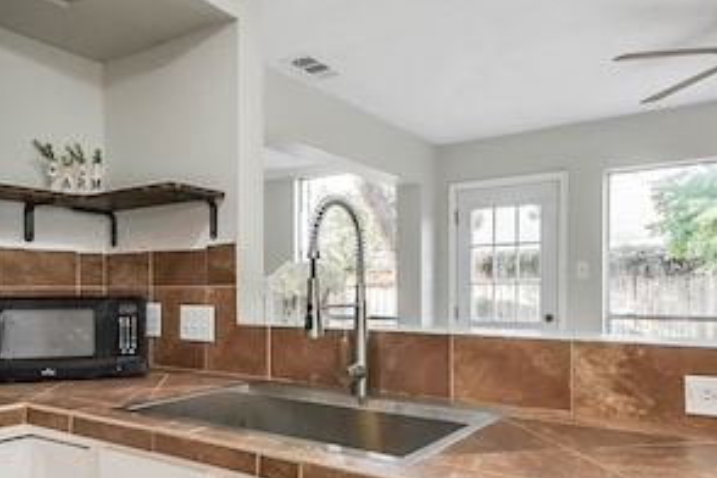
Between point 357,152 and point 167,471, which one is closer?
point 167,471

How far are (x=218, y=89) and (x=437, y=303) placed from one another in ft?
10.6

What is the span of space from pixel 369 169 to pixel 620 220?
1.93 m

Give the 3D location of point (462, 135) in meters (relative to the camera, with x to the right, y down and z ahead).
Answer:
(0.85, -0.82, 4.71)

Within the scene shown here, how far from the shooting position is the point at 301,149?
3.63m

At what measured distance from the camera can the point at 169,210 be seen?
209 centimetres

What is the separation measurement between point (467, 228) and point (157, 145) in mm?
3254

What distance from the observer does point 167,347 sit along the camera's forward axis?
203 cm

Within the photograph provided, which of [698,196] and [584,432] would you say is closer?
[584,432]

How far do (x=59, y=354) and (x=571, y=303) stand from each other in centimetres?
367

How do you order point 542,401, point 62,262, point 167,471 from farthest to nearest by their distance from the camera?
1. point 62,262
2. point 542,401
3. point 167,471

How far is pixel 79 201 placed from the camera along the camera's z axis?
1.95m

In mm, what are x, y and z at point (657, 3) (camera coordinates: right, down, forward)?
(1312, -1017, 2583)

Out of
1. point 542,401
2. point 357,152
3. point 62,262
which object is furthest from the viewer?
point 357,152

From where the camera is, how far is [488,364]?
1387mm

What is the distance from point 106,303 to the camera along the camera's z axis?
1826 mm

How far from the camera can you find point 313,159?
3878 mm

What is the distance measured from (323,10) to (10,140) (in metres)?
1.41

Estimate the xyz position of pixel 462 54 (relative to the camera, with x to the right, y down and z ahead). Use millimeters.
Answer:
(556, -974, 3126)

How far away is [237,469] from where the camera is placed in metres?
1.00

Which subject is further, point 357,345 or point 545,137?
point 545,137

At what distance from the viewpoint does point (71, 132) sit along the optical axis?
7.20 ft

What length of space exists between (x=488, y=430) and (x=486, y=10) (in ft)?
6.80
